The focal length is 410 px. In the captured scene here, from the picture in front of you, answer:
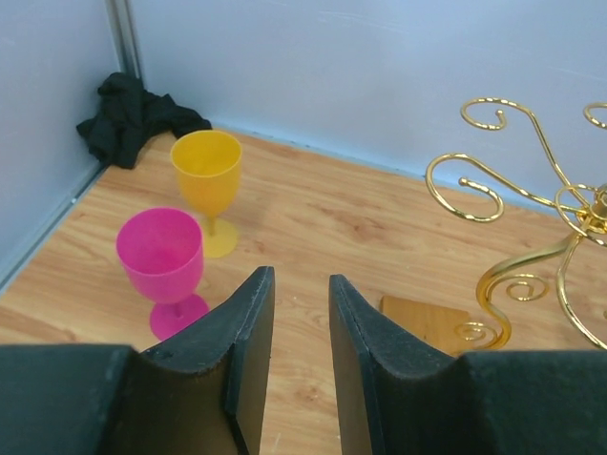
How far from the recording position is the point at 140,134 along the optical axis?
26.56 inches

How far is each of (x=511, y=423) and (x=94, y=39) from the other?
776mm

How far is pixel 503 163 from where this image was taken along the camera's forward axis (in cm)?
72.5

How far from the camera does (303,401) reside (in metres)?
0.478

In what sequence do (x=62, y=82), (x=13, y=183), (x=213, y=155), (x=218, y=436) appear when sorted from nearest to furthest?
(x=218, y=436)
(x=213, y=155)
(x=13, y=183)
(x=62, y=82)

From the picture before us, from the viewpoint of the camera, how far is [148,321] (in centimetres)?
51.6

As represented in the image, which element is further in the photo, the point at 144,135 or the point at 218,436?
the point at 144,135

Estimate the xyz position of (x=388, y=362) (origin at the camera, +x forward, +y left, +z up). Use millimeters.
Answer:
(73, -15, -24)

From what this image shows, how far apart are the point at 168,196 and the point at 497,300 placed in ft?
1.727

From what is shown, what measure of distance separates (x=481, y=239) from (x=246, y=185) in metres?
0.398

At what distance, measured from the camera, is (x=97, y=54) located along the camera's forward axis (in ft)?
2.187

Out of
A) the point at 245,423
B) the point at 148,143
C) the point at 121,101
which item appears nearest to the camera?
the point at 245,423

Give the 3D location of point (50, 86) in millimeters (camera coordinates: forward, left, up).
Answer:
(582, 362, 202)

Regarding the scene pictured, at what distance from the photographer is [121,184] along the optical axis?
0.657 m

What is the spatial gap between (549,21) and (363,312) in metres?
0.624

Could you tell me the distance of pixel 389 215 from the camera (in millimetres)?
686

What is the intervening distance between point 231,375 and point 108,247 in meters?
0.574

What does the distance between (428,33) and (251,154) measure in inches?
13.54

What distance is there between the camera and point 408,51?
2.055 ft

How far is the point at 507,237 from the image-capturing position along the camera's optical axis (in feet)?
2.260

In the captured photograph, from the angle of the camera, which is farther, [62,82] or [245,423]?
[62,82]

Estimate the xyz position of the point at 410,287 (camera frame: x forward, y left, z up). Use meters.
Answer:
(0.600, -0.156, -0.088)

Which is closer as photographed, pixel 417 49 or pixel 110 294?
pixel 110 294
